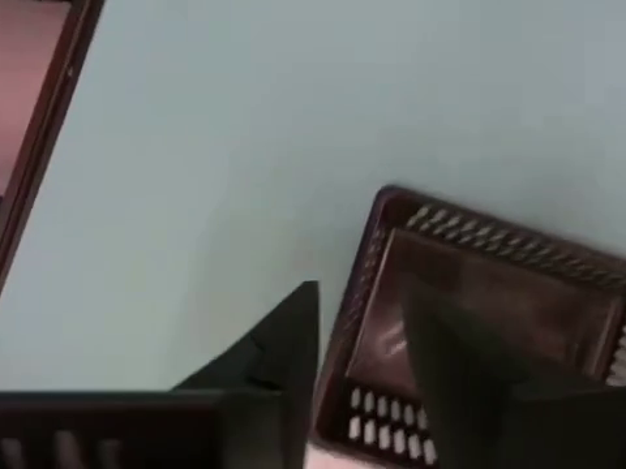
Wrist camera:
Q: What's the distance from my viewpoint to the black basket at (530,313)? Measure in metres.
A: Roughly 0.216 m.
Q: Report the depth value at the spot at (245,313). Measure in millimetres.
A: Roughly 227 mm.
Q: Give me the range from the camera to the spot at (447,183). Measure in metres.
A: Roughly 0.219 m.
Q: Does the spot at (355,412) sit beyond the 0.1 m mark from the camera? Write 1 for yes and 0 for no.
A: 1
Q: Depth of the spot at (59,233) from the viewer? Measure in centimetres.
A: Roughly 23.4 cm.
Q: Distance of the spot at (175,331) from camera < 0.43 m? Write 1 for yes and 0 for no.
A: 1
